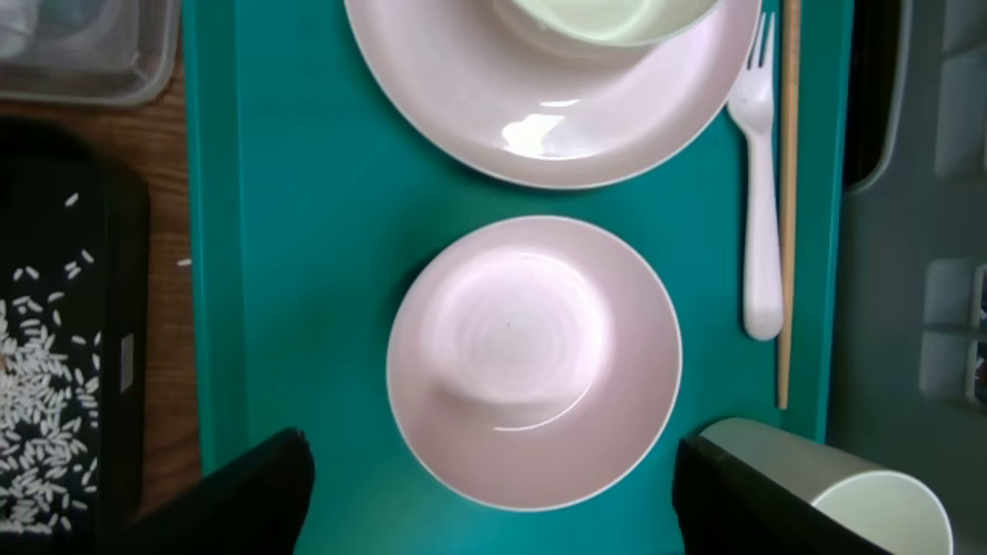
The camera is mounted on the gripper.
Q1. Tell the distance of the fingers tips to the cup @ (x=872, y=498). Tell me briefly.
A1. Looks like 7.0 inches.

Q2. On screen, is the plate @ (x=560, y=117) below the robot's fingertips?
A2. No.

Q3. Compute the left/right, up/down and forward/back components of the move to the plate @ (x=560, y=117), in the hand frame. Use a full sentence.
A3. Move 1.2 inches to the right, 1.5 inches up and 6.7 inches forward.

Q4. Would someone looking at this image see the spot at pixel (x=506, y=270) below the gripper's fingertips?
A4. No.

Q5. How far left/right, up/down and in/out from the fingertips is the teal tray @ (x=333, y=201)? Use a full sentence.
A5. You'd move 2.9 inches to the left, 0.1 inches up and 5.9 inches forward.

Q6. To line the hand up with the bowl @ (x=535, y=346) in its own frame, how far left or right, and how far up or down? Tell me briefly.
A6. Shift 0.8 inches to the right and 2.5 inches down.

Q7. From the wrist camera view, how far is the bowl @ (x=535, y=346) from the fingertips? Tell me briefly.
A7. That's about 5.8 inches.

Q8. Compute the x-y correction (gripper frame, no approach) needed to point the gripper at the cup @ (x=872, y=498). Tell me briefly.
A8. Go 5.6 inches to the right and 3.3 inches down.

